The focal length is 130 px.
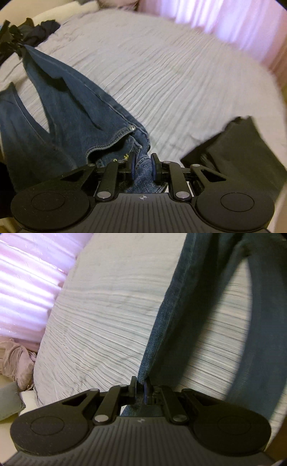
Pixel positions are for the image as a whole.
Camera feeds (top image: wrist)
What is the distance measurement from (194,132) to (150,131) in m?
0.13

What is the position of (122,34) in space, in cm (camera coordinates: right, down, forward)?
(-11.1, -52.8, 65.6)

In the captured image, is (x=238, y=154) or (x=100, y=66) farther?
(x=100, y=66)

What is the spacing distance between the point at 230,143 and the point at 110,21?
3.626ft

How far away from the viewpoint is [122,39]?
61.8 centimetres

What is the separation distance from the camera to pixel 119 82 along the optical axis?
1.456ft

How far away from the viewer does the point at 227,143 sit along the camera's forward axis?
266mm

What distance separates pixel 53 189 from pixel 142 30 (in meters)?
0.91

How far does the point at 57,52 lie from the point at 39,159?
24.34 inches

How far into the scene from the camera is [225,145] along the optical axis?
10.39 inches

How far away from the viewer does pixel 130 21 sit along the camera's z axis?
798mm

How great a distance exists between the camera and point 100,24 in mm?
755

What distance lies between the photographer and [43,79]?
42.1 centimetres

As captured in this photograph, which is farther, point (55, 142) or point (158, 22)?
point (158, 22)

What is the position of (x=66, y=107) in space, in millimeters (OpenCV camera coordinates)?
(-227, -48, 358)

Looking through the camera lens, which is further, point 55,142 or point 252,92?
point 252,92

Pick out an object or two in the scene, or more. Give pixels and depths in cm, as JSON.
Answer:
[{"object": "pale ribbed bedspread", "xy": [179, 80], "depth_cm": 46.0}, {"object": "folded dark garment", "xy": [242, 152], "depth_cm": 25.2}]

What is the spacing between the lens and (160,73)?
47.6cm
